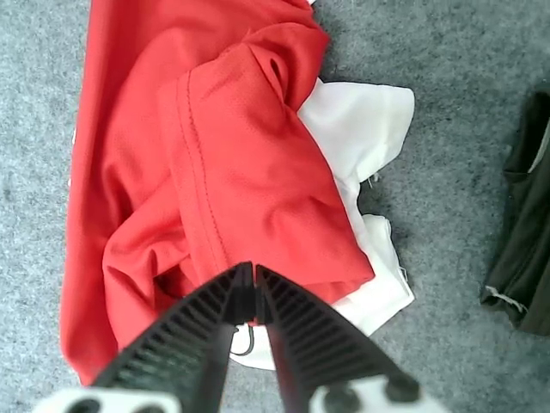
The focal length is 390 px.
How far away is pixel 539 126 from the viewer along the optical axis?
221 mm

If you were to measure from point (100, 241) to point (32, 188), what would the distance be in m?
0.108

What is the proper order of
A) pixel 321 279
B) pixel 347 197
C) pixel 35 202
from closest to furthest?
pixel 321 279 → pixel 347 197 → pixel 35 202

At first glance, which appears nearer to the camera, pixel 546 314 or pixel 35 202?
pixel 546 314

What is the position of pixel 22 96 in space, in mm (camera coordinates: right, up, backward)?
(-163, 72, -253)

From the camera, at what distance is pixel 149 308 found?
0.668 ft

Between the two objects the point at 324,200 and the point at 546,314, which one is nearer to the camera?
the point at 324,200

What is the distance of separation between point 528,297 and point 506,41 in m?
0.149

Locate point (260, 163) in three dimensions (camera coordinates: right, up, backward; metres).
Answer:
(-0.006, 0.020, -0.173)

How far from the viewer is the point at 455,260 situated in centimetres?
23.9

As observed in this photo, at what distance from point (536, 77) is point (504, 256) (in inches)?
4.12

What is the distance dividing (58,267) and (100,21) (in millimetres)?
170

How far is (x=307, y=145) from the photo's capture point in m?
0.183

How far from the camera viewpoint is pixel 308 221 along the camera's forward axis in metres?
0.181

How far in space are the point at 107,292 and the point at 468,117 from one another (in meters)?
0.222

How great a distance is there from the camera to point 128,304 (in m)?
0.200

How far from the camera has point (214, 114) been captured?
166 millimetres

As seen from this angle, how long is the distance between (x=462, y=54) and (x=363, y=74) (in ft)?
0.182

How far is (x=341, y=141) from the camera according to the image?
0.659 ft

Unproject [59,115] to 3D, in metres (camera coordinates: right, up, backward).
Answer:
(-0.138, 0.059, -0.252)

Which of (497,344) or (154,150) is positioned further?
(497,344)

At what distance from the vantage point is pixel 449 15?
0.716 feet

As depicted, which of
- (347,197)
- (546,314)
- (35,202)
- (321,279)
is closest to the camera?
(321,279)
